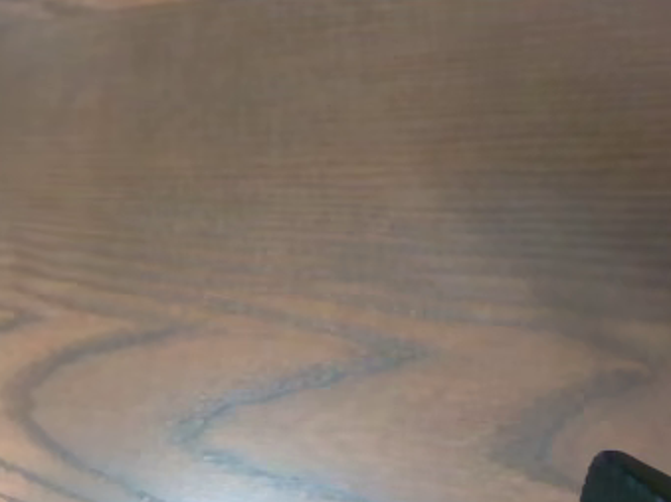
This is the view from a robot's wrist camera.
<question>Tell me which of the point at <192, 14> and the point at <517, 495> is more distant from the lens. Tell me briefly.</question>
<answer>The farther one is the point at <192, 14>.</answer>
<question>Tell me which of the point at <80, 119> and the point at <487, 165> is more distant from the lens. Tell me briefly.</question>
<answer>The farther one is the point at <80, 119>.</answer>
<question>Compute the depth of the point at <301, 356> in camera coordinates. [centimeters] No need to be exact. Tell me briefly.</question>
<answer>The depth is 28 cm.</answer>
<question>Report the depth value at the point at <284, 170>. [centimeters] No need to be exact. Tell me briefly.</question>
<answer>It's roughly 30 cm from the lens.</answer>
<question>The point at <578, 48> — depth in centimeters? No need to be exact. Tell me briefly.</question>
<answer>Maybe 28 cm.</answer>
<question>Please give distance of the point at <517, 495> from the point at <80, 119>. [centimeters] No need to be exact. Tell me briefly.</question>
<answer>Close to 28 cm.</answer>
